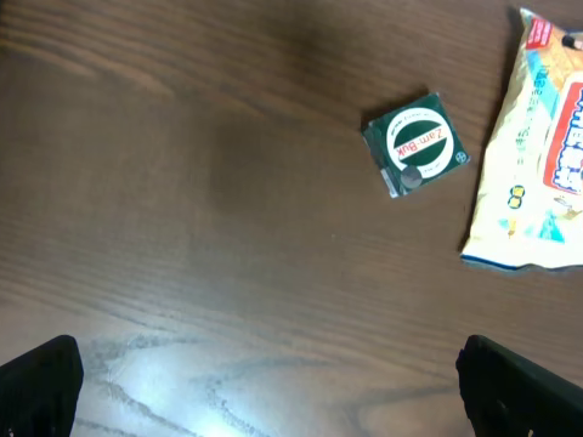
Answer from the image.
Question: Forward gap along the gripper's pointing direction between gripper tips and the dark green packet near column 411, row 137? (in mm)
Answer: Approx. 229 millimeters.

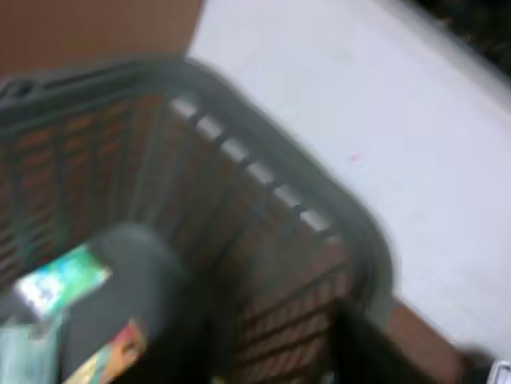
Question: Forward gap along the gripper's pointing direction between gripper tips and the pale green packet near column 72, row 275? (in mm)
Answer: Approx. 250 millimeters.

